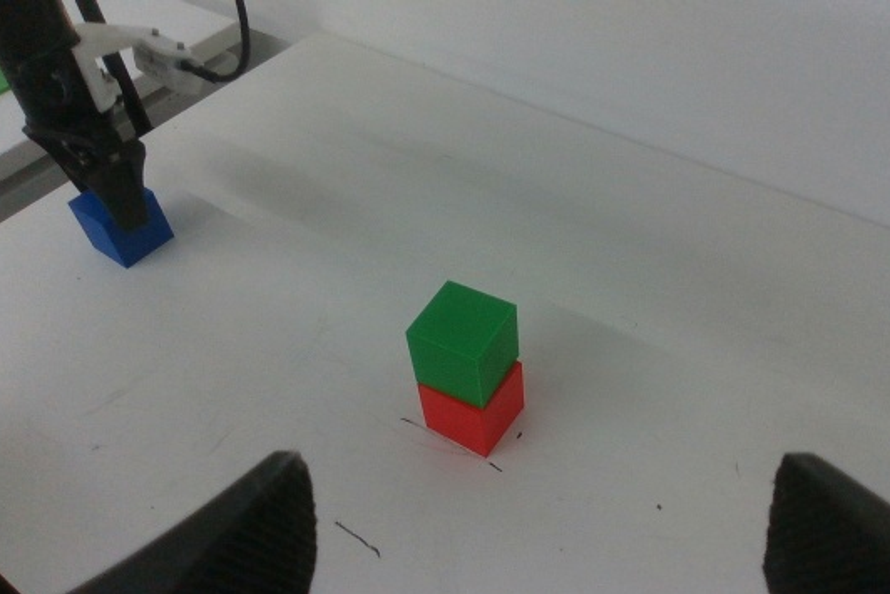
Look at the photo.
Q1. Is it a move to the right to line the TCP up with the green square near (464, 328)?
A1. Nope.

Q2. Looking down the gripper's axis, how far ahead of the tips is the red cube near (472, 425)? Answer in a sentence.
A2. The forward offset of the red cube near (472, 425) from the gripper's fingertips along the tool axis is 33.4 cm.

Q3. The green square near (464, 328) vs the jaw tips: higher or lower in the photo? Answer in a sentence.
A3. In the photo, the green square near (464, 328) appears higher than the jaw tips.

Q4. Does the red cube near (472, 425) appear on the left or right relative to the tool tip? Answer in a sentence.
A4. Compared with the jaws, the red cube near (472, 425) is off to the left.

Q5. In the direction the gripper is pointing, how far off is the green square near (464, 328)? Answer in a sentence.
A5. The axial distance from the jaws to the green square near (464, 328) is 32.1 cm.

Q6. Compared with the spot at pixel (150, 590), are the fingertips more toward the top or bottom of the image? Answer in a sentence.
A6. The fingertips are nearer the top of the image than the spot at pixel (150, 590).

